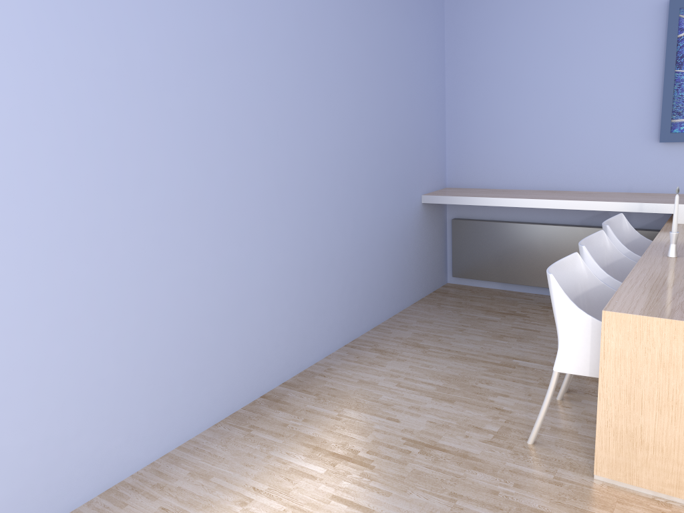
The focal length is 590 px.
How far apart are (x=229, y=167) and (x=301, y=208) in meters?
0.61

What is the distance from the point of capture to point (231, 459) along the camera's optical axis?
2.68 m

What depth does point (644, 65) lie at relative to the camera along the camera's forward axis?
4.01m

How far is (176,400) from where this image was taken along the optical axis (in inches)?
109

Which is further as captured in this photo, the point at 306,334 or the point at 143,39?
the point at 306,334

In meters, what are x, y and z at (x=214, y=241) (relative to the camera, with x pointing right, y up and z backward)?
(-0.62, 0.07, -2.88)

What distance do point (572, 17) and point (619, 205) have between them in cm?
141

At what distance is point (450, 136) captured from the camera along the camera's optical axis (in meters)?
4.90

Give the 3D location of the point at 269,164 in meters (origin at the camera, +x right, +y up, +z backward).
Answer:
(-0.39, 0.49, -3.16)

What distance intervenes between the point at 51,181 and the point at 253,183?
1.08 m

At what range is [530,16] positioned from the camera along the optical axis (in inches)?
171

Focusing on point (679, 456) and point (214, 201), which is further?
point (214, 201)

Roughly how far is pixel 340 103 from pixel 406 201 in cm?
108

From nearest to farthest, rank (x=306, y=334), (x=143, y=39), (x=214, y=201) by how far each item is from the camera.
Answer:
(x=143, y=39), (x=214, y=201), (x=306, y=334)

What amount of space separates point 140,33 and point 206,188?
0.73 metres

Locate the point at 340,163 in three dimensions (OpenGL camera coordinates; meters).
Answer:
(-0.01, 0.58, -3.70)

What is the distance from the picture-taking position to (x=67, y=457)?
2.34m

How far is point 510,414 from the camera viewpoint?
2935 mm

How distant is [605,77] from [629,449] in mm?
2834

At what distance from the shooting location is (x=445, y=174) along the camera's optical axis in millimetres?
4986

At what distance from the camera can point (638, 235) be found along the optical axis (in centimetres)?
371

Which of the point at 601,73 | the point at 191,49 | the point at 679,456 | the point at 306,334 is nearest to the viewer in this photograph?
the point at 679,456
